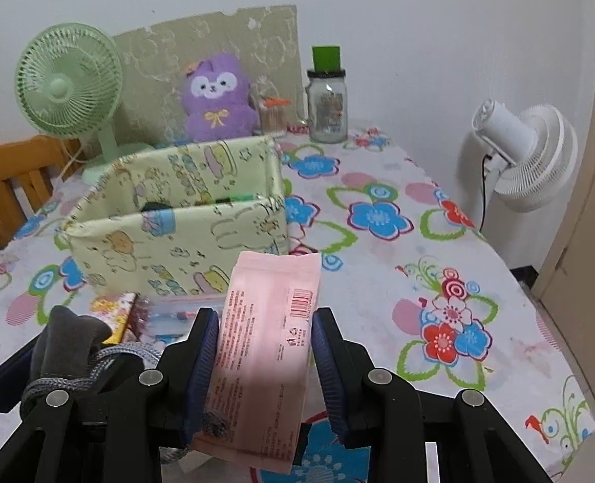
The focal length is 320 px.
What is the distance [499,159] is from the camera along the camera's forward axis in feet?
2.049

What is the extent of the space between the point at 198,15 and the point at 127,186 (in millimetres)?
442

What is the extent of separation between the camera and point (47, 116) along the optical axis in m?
0.382

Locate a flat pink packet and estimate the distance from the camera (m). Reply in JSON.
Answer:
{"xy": [267, 348], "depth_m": 0.115}

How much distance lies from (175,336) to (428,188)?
0.387m

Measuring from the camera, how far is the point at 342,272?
1.000 ft

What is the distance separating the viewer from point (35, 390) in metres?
0.075

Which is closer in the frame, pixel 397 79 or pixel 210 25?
pixel 210 25

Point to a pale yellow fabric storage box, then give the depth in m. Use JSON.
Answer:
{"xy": [185, 231], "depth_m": 0.229}

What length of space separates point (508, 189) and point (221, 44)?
723 mm

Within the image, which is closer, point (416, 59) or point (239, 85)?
point (239, 85)

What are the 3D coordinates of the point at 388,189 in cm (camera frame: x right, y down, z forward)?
(13.1, -7.4, 43.3)

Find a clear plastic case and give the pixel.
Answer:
(175, 315)

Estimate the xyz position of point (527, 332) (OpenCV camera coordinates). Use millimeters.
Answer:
(215, 83, 226)

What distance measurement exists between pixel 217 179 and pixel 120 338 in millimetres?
214

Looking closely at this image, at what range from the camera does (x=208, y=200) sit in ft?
1.217

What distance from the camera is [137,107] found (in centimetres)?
60.7

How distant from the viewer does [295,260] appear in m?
0.140

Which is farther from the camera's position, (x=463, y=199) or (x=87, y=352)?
(x=463, y=199)

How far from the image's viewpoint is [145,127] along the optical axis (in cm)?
63.9

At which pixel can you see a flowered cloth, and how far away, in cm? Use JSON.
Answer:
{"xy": [380, 215], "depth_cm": 38.1}
